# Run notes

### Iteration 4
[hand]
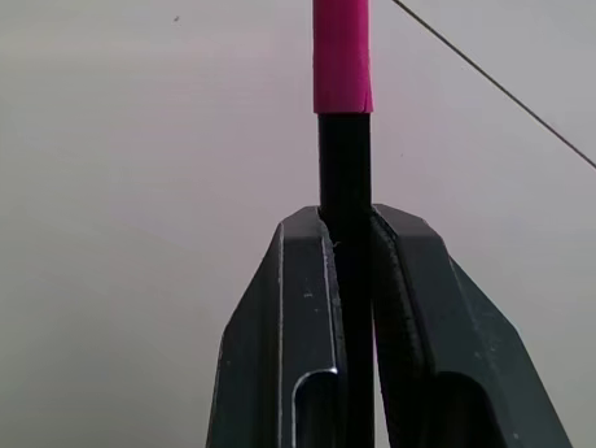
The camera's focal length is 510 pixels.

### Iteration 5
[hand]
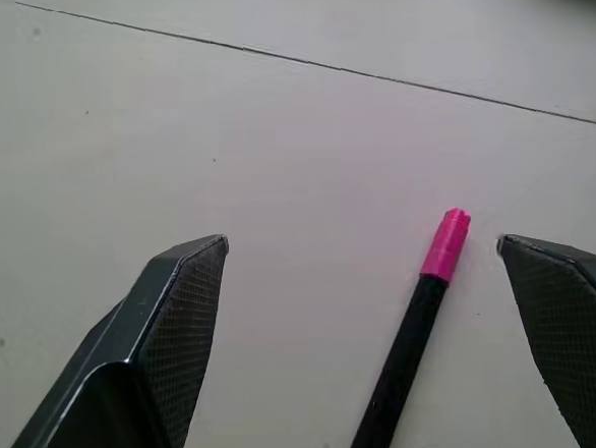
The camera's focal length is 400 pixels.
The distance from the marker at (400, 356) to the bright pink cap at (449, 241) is 5.2 cm.
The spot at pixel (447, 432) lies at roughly 13.4 cm from the camera.
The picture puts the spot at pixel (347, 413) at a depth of 13.8 cm.
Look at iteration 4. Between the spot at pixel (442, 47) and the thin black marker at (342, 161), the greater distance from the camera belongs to the spot at pixel (442, 47).
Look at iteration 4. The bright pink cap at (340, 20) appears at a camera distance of 8.4 cm.
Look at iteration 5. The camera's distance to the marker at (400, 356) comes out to 14.5 cm.
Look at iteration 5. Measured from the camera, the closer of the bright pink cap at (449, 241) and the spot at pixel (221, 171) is the bright pink cap at (449, 241).
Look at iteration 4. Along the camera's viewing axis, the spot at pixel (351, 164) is 8.8 cm out.
